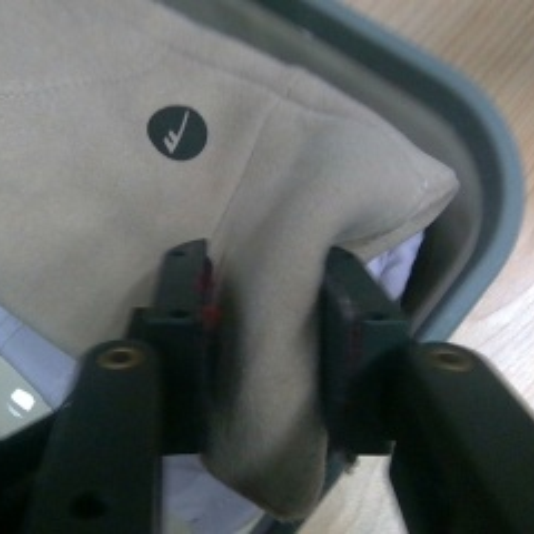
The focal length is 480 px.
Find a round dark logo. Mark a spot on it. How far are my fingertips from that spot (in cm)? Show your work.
Where the fingertips would meet: pixel (255, 295), depth ≈ 11.2 cm
Round dark logo: pixel (176, 127), depth ≈ 12.2 cm
Forward = object depth - fingertip depth = 12.2 - 11.2 = 1.0 cm
Right of the fingertips ≈ -1.9 cm
Down from the fingertips ≈ -4.2 cm
Total distance = √(forward² + right² + down²) = √(1.0² + (-1.9)² + (-4.2)²) = 4.7 cm
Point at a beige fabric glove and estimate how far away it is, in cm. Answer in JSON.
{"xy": [63, 136], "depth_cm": 12.1}
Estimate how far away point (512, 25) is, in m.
0.212
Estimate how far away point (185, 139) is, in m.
0.121
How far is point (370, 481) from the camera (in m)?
0.167
